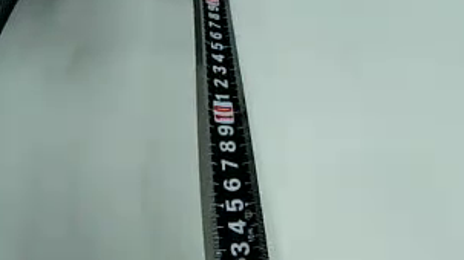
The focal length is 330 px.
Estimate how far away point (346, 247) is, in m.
0.148
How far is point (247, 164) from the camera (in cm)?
16.1
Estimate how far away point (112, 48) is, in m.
0.205
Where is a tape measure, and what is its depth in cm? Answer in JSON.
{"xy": [236, 253], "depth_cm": 13.8}
